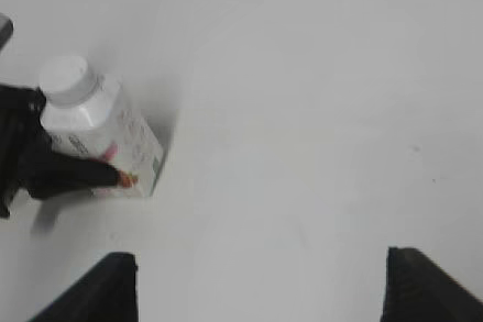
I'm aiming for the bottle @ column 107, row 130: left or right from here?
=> left
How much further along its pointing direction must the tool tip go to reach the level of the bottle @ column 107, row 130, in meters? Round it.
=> 0.29
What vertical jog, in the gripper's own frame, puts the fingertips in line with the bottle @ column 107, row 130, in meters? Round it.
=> down 0.06
